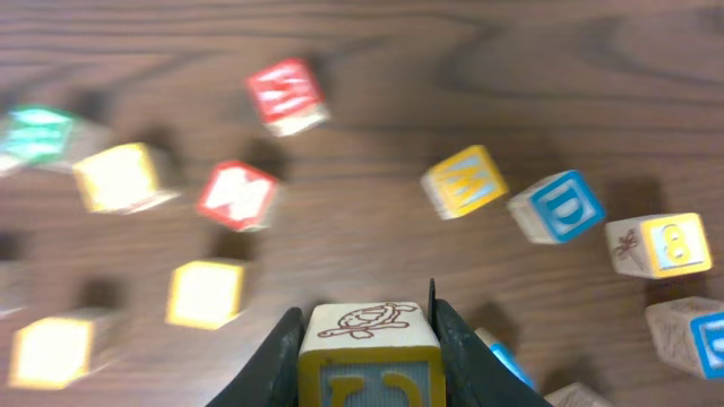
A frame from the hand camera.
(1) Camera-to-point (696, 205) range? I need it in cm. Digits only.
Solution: 22.2
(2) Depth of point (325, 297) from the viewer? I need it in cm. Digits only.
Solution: 22.2
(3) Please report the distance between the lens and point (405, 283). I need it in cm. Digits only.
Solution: 22.2
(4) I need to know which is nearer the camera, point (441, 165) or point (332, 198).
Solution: point (441, 165)
